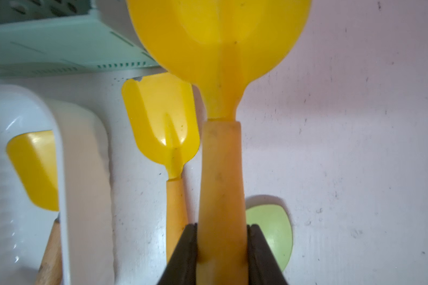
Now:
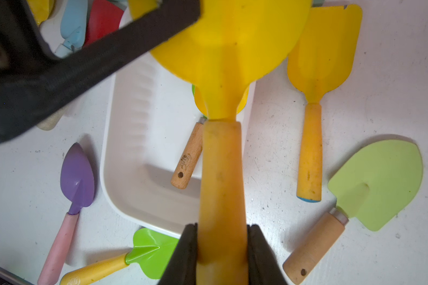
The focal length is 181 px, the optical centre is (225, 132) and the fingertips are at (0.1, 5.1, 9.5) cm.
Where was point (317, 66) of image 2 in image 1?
[172, 134]
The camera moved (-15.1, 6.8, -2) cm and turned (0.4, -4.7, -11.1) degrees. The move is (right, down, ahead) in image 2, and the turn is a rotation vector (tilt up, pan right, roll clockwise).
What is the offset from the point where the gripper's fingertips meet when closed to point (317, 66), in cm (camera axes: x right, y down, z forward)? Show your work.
Same point in image 1: (172, 134)
Lens distortion: small
Corrected for the turn = (172, 134) rotated by (-0.4, 4.7, 11.1) degrees = (188, 127)
Disparity in x = 188 − 317 = -129 px
Pixels from centre = 188 − 225 = -37 px
Depth = (focal length × move right − pixels from centre × move ahead) ÷ disparity = (181 × (-15.1) − (-37) × (-2)) ÷ (-129) = (-2733.1 − 74) ÷ (-129) = -2807.1 ÷ (-129) = 21.8 cm
Right of the camera ≈ 11.1 cm
Down from the camera ≈ -7.4 cm
Offset = (right, down, depth) − fingertips = (11.1, -7.4, 21.8) − (0.1, 5.1, 9.5) = (11.0, -12.5, 12.3) cm
Between the fingers? no
